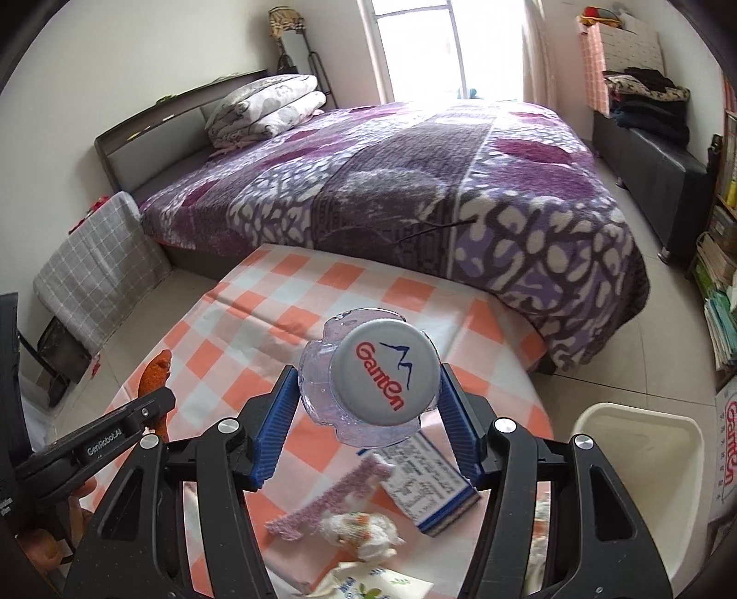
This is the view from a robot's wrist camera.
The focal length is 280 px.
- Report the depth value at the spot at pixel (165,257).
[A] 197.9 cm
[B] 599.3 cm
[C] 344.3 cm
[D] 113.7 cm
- [D]
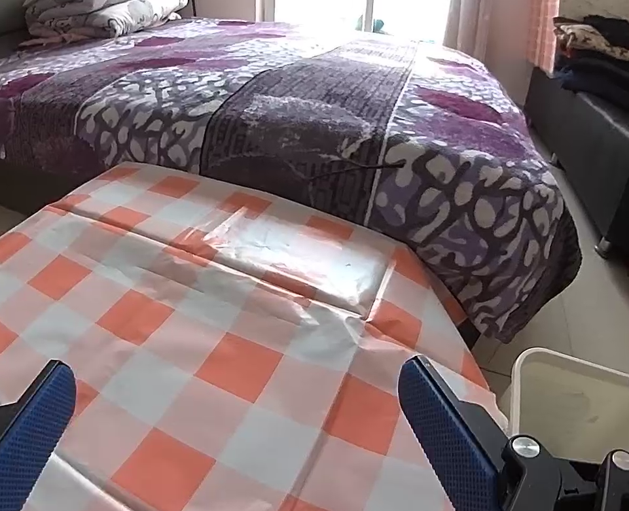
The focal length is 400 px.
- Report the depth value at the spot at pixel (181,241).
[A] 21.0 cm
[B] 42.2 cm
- [B]
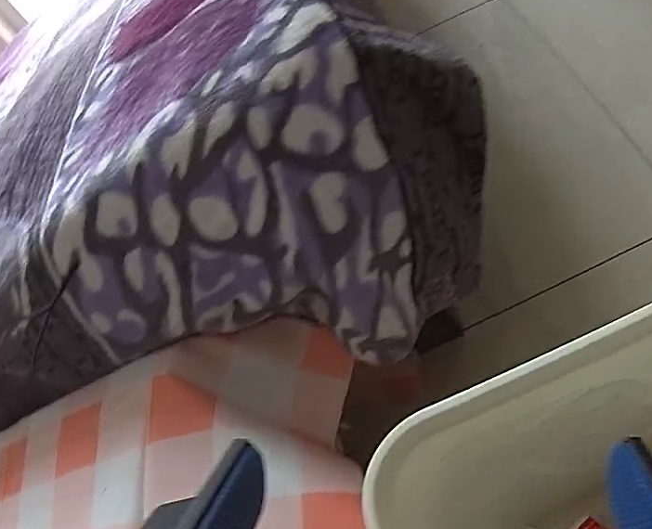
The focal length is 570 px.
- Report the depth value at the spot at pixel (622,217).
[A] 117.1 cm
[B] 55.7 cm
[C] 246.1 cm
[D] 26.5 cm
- [B]
